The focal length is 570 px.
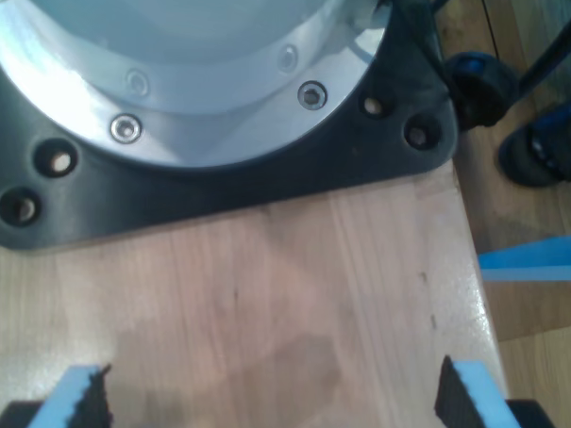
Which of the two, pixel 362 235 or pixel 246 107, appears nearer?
pixel 246 107

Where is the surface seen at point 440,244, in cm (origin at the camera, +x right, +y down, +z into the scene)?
(4.9, 1.0, 18.4)

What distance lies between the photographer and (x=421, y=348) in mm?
180

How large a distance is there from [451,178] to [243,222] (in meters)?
0.069

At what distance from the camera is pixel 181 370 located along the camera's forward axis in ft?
0.568

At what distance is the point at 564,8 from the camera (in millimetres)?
1038

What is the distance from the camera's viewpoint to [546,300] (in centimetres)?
97.2

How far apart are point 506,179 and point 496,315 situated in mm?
229

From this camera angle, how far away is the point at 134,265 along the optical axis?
174 millimetres

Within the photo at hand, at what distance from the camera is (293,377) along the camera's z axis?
17.6 centimetres

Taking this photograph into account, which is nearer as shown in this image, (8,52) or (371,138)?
(8,52)

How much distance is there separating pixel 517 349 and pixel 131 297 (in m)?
0.922

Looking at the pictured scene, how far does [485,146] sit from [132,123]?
0.918 m

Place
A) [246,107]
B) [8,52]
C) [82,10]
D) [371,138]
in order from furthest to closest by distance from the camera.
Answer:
[371,138], [8,52], [246,107], [82,10]

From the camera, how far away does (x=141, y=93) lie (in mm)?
119

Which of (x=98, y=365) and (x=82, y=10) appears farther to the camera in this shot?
(x=98, y=365)

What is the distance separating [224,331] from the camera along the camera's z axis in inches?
6.90

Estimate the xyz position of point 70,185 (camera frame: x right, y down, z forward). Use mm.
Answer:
(-63, -8, 170)

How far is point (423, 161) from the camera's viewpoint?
0.181 meters

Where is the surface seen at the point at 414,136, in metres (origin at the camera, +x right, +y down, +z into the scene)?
(0.041, -0.025, 0.184)

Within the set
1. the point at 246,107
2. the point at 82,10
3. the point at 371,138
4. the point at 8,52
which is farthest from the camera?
the point at 371,138

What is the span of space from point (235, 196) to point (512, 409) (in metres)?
0.088

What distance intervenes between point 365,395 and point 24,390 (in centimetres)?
10.1
